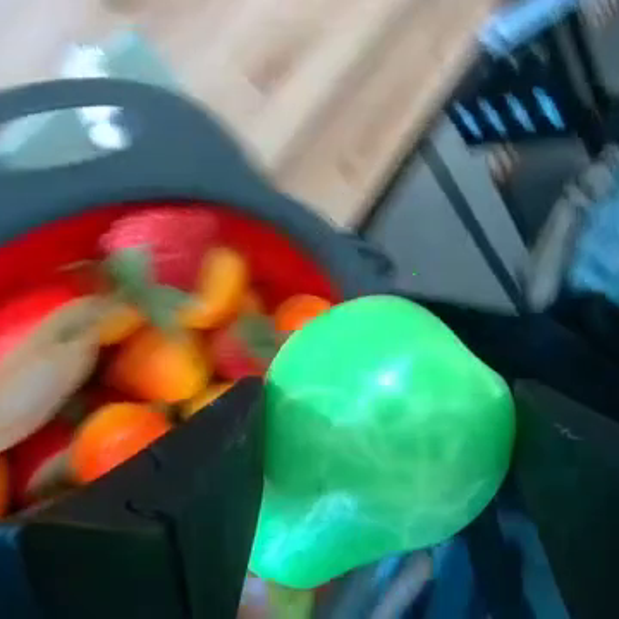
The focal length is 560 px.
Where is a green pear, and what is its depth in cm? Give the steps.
Pixel: (375, 437)
Edges: (294, 334), (414, 549)
Apparent size = sqrt((414 - 294)**2 + (549 - 334)**2) = 246 px
True size ~ 4.3 cm
Distance = focal length * true size / apparent size = 560 * 4.3 / 246 = 9.8 cm
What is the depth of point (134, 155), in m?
0.152
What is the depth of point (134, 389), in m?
0.193
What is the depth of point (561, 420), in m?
0.085
